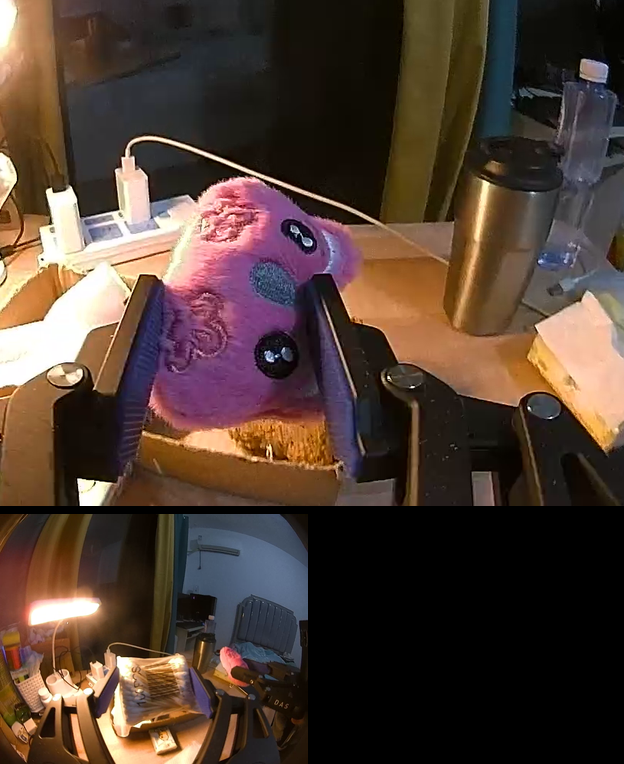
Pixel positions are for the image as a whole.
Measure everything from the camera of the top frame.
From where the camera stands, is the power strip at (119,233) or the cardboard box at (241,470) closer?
The cardboard box
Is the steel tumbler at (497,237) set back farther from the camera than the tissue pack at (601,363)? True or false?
True
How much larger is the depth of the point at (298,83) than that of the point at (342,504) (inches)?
25.2 inches
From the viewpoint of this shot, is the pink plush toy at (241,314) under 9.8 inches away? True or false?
True
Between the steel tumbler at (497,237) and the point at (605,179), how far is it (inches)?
48.7 inches
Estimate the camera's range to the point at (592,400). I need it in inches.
11.6 inches
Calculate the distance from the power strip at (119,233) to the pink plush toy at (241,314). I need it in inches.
16.2 inches
